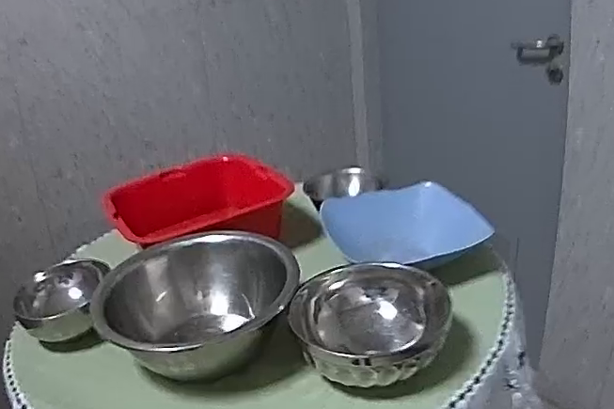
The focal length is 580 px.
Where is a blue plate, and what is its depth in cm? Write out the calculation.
Pixel: (422, 225)
Endpoints: (333, 241), (480, 214)
Apparent size = sqrt((480 - 333)^2 + (241 - 214)^2) = 149 px
Actual size: about 17.8 cm
Distance from the camera = focal length * actual size / apparent size = 580 * 17.8 / 149 = 69.3 cm
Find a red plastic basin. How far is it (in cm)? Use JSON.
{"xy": [224, 191], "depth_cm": 86.2}
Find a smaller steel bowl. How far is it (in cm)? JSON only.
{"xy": [52, 305], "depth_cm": 61.6}
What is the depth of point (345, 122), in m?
2.17
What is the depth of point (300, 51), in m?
1.94
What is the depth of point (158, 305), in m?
0.60
